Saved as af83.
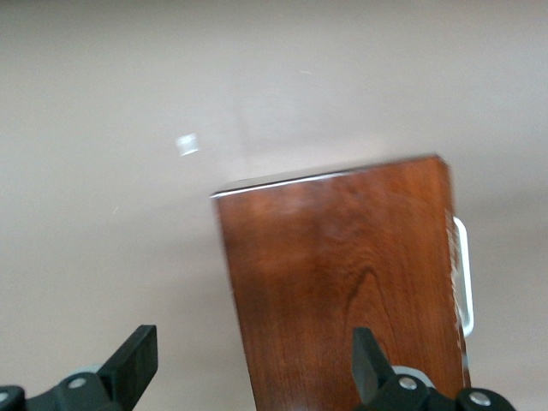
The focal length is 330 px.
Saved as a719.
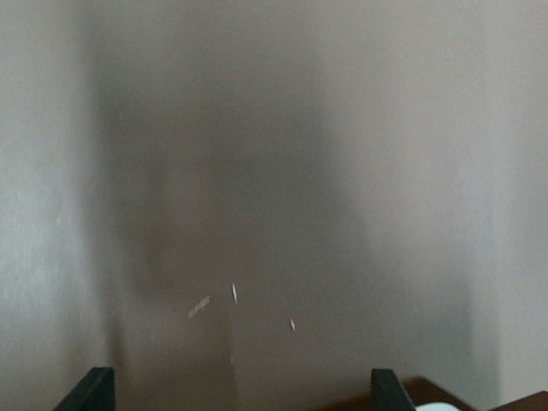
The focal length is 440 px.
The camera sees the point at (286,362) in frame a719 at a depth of 29.2cm.
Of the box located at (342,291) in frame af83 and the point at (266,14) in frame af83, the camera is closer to the box located at (342,291) in frame af83.
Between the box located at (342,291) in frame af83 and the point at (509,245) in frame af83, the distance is 41.6cm.
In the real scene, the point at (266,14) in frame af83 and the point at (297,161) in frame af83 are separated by 24.1cm, point to point.
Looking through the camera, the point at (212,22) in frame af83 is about 52.7cm away.
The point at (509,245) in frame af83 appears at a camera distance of 60.2cm.
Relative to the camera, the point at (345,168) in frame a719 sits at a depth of 30.1cm.
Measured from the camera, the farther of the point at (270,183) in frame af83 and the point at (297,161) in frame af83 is the point at (297,161) in frame af83.
